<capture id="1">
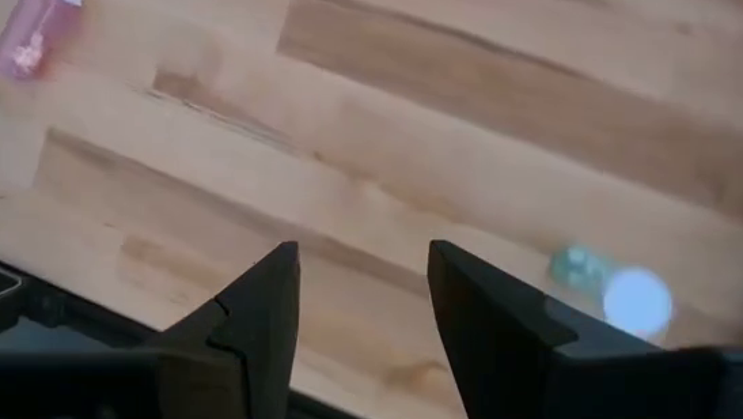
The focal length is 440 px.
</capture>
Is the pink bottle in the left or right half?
Left
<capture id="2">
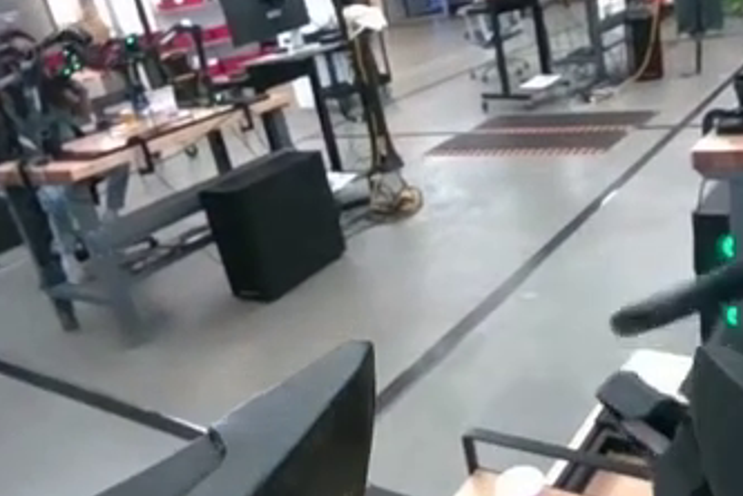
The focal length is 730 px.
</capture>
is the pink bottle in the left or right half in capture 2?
Right
